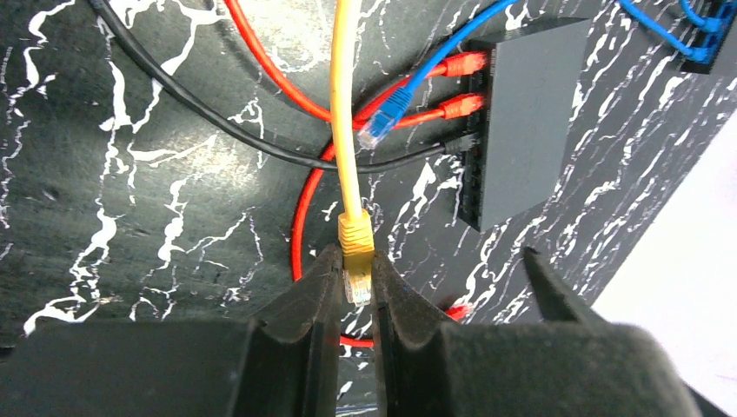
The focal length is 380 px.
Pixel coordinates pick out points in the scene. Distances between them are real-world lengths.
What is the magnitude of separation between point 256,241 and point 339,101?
156 mm

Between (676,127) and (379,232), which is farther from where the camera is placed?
(676,127)

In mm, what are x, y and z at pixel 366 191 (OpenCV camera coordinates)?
(3, -15, 278)

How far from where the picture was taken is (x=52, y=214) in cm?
18.4

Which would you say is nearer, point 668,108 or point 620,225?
point 668,108

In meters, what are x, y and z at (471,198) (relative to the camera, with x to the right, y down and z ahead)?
(0.096, -0.012, 0.328)

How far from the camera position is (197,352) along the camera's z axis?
32mm

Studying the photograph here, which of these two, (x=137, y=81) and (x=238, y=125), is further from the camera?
(x=238, y=125)

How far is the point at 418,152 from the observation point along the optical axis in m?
0.272

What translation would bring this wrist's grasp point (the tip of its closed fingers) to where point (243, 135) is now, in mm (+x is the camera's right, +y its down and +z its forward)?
(-61, -59, 52)

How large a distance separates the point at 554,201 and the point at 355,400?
0.312 meters

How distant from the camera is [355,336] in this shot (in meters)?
0.349

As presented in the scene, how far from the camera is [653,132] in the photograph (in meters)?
0.473

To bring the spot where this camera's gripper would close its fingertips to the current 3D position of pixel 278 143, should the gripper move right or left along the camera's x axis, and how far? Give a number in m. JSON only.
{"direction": "left", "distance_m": 0.048}

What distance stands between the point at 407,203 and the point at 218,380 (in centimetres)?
27.9

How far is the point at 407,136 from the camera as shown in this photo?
0.275 metres

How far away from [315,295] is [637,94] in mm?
472

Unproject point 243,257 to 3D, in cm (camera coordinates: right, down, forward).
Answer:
(-7.9, 3.0, 25.1)

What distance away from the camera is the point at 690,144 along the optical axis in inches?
21.73

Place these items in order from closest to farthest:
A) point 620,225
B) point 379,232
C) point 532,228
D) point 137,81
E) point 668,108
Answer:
1. point 137,81
2. point 379,232
3. point 532,228
4. point 668,108
5. point 620,225

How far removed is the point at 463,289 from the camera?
1.348ft

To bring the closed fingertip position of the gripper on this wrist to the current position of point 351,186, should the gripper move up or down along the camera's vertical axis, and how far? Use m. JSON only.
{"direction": "up", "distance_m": 0.027}

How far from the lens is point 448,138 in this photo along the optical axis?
0.932ft

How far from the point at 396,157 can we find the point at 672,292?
1.966 feet

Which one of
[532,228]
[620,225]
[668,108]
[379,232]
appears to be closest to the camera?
[379,232]

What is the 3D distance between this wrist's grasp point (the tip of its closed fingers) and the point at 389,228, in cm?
16.1

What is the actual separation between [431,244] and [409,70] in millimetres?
159
